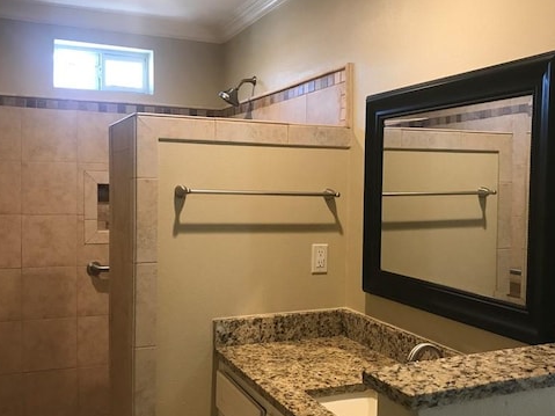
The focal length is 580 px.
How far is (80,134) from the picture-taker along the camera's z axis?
11.5 ft

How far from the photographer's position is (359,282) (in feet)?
7.64

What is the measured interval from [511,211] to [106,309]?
267cm

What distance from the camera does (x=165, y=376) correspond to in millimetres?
2104

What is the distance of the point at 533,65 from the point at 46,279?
2907mm

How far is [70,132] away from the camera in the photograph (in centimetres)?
348

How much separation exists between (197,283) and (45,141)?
1809 millimetres

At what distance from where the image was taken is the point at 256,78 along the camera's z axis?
3327 millimetres

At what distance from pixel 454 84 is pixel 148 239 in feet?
3.69

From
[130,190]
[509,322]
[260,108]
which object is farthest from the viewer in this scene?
[260,108]

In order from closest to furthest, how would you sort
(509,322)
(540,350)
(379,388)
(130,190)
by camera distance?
(379,388) → (540,350) → (509,322) → (130,190)

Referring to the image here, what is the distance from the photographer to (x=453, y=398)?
104cm

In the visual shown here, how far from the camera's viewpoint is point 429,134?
1.96 metres

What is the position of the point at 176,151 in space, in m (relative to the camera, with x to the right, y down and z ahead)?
(-0.36, -0.20, 2.07)

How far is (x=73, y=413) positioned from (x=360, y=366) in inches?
91.4

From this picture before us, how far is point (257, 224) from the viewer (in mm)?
2234

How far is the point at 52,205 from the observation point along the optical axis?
3447 millimetres

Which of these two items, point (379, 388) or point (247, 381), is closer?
point (379, 388)

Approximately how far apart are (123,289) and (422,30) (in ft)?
4.64

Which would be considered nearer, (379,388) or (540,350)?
(379,388)

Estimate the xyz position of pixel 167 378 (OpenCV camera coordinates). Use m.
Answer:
(-0.40, 0.62, 2.11)

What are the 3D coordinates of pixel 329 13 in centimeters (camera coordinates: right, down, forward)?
(23, -85, 258)

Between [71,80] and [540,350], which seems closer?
[540,350]
